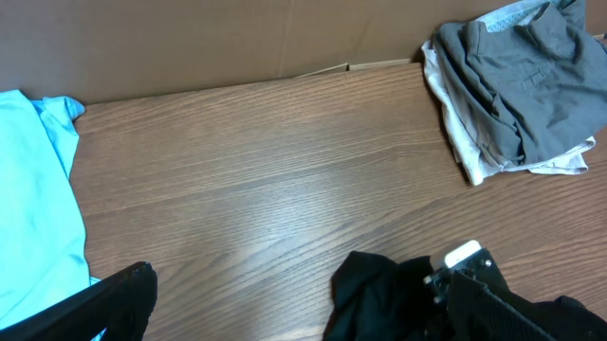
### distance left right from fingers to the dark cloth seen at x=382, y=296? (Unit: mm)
right by 104 mm

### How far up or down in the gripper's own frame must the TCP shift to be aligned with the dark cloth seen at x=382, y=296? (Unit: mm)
down by 261 mm

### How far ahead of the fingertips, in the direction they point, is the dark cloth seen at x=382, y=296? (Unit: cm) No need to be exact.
around 23 cm

